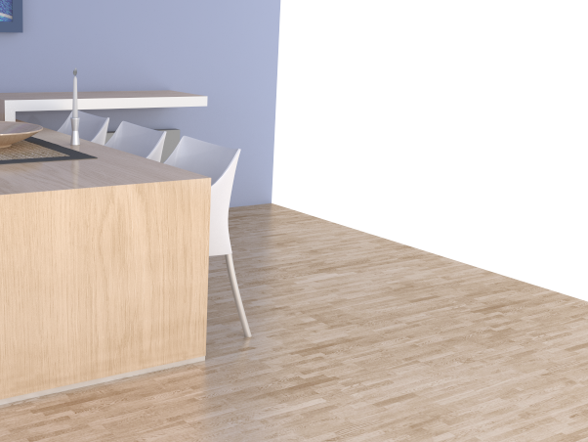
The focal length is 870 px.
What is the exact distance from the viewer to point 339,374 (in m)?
3.31

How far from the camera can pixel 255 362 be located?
133 inches

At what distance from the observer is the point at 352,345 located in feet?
11.9

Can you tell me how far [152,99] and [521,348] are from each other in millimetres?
2574

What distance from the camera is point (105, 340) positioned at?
3060mm

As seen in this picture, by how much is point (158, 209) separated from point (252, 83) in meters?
3.13

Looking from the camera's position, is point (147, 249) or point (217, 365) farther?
point (217, 365)

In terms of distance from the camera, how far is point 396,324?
3913 millimetres

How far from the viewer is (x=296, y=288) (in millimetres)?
4342

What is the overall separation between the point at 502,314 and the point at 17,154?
7.59 ft

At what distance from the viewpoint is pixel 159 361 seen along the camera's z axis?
3.22 m

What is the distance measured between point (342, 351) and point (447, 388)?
1.57ft

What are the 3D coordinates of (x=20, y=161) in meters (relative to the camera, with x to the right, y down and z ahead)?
(-1.08, -0.23, 3.32)

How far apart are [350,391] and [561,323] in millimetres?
1363

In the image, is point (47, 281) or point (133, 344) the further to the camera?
point (133, 344)

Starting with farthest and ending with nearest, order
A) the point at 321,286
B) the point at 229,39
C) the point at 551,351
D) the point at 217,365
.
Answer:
the point at 229,39
the point at 321,286
the point at 551,351
the point at 217,365

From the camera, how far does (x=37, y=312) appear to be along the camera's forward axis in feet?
9.43

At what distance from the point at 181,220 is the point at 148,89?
8.59ft

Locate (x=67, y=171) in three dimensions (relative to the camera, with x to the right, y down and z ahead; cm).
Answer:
(-85, -18, 318)

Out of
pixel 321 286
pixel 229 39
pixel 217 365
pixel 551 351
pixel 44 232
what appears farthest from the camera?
pixel 229 39

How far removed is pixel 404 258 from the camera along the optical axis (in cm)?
503

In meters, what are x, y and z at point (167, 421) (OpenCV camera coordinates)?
(-0.41, 0.66, 2.83)

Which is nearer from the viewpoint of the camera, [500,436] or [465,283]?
[500,436]
